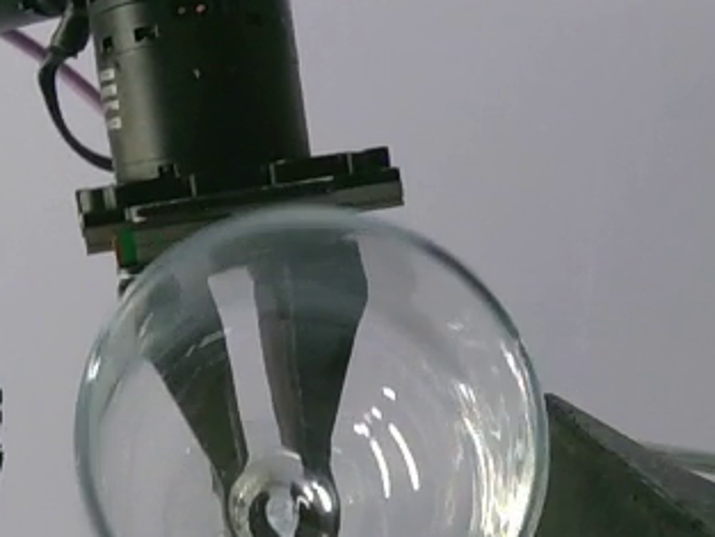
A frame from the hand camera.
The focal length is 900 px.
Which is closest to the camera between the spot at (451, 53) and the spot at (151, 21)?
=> spot at (151, 21)
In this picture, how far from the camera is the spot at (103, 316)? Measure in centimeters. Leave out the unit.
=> 66.4
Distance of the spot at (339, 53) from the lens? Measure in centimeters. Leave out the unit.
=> 78.3
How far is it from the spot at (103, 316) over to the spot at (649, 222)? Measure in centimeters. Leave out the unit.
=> 42.1
